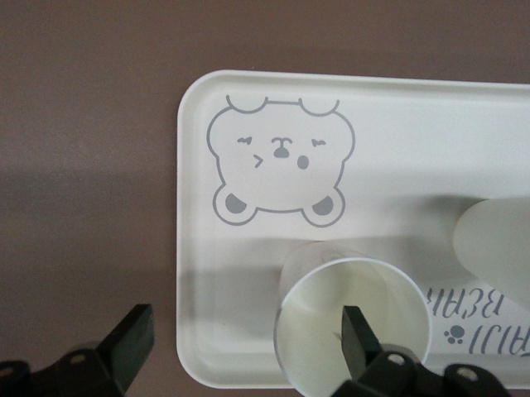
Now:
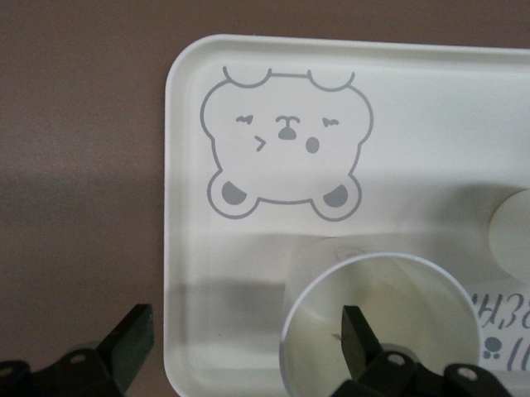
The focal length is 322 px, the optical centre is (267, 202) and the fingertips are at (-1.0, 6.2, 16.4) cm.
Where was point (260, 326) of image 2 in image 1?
[257, 316]
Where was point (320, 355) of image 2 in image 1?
[309, 340]
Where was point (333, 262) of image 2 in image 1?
[319, 263]
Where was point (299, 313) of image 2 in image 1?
[290, 305]
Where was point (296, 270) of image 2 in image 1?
[288, 269]
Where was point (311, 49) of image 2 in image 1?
[302, 81]
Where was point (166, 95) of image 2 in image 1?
[178, 121]
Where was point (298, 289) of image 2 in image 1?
[290, 284]
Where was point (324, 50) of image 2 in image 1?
[312, 82]
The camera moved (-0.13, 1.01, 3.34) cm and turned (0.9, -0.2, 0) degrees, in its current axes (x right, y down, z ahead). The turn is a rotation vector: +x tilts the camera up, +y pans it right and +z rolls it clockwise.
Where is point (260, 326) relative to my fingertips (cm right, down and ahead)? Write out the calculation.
Match in image 1: (257, 316)
Lens distortion: small
Without the rotation = (257, 316) rotated by (-0.9, 0.2, 0) degrees = (258, 322)
Shift in y = 322 − 326 = -4 px, too small to triangulate
Estimated depth ≈ 20.1 cm
Right of the camera = (x − centre x) × depth ÷ focal length = (260 − 267) × 20.1 ÷ 322 = -0.4 cm
Down from the camera = (y − centre y) × depth ÷ focal length = (326 − 202) × 20.1 ÷ 322 = 7.7 cm
From the fingertips = (right, down, depth) − fingertips = (-0.4, 7.7, 20.1) − (-1.0, 6.2, 16.4) = (0.6, 1.5, 3.7) cm
Would the fingertips close on that exact spot? no
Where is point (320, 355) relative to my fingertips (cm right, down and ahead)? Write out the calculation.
Match in image 1: (309, 340)
Lens distortion: small
Without the rotation = (309, 340) rotated by (-0.9, 0.2, 0) degrees = (310, 346)
Shift in x = 310 − 320 = -10 px
Pixels from centre = 310 − 267 = 43 px
Depth = (focal length × move right − pixels from centre × move ahead) ÷ shift = (322 × (-0.13) − 43 × 3.34) ÷ (-10) = (-41.86 − 143.62) ÷ (-10) = -185.48 ÷ (-10) = 18.5 cm
Right of the camera = (x − centre x) × depth ÷ focal length = (320 − 267) × 18.5 ÷ 322 = 3.0 cm
Down from the camera = (y − centre y) × depth ÷ focal length = (355 − 202) × 18.5 ÷ 322 = 8.8 cm
From the fingertips = (right, down, depth) − fingertips = (3.0, 8.8, 18.5) − (-1.0, 6.2, 16.4) = (4.0, 2.6, 2.1) cm
Would the fingertips close on that exact spot? no
